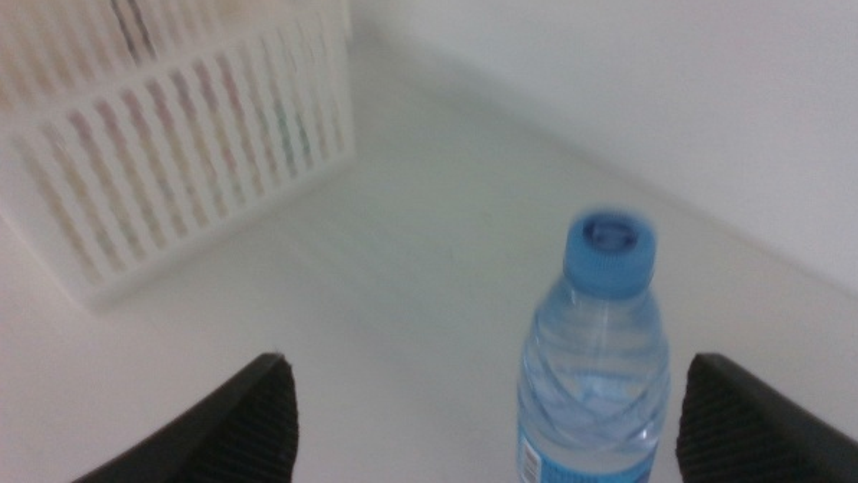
Moving straight along its axis, the tool tip reaches the level of the white perforated dustbin at (187, 136) after 31.1 centimetres.
With respect to the gripper tips, the lateral displacement of the white perforated dustbin at (187, 136) is 18.2 centimetres to the left.
